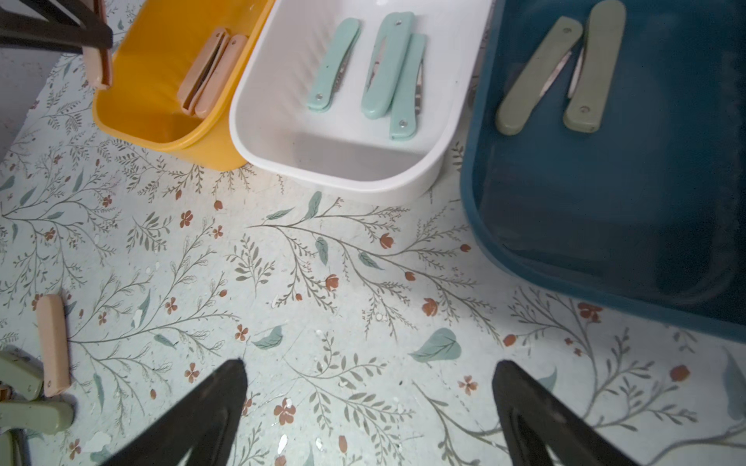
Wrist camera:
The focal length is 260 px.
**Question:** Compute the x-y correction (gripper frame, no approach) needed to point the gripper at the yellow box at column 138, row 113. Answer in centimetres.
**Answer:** 24.7 centimeters left, 6.5 centimeters up

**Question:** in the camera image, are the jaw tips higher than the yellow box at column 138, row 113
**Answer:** no

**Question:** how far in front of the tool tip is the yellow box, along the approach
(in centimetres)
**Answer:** around 23.2 centimeters

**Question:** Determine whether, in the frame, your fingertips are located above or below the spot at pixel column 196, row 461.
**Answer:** above

